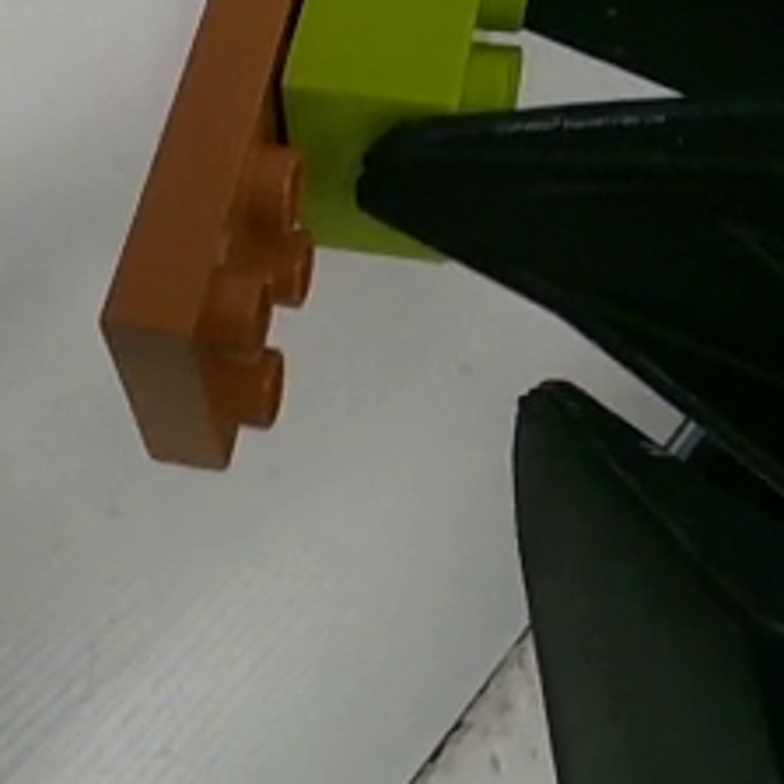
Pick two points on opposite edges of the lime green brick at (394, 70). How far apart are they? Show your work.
Physical size ≈ 2.5 cm
Endpoints: (287, 59), (517, 84)
Size in pixels = sqrt((517 - 287)^2 + (84 - 59)^2) = 231 px
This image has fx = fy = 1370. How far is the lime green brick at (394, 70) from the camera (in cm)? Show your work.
Distance from the camera = focal length * physical size / size in pixels = 1370 * 2.5 / 231 = 14.8 cm
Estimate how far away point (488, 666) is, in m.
0.45
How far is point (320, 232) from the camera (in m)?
0.16
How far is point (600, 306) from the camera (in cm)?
15.3
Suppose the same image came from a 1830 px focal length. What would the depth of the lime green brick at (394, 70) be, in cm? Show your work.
Distance from the camera = focal length * physical size / size in pixels = 1830 * 2.5 / 231 = 19.8 cm
